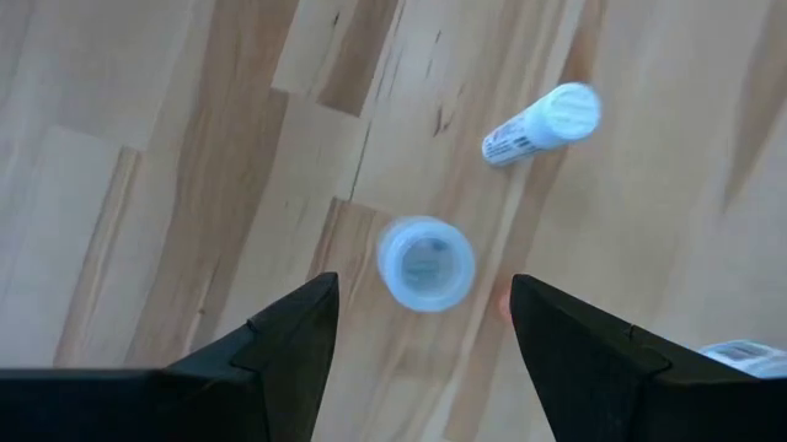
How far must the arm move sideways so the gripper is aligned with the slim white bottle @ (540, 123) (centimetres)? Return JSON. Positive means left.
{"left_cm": -3.7}
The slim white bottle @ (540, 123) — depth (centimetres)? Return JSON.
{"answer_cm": 13.0}
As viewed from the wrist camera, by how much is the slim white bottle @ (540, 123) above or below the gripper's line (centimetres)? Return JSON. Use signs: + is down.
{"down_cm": -4.2}
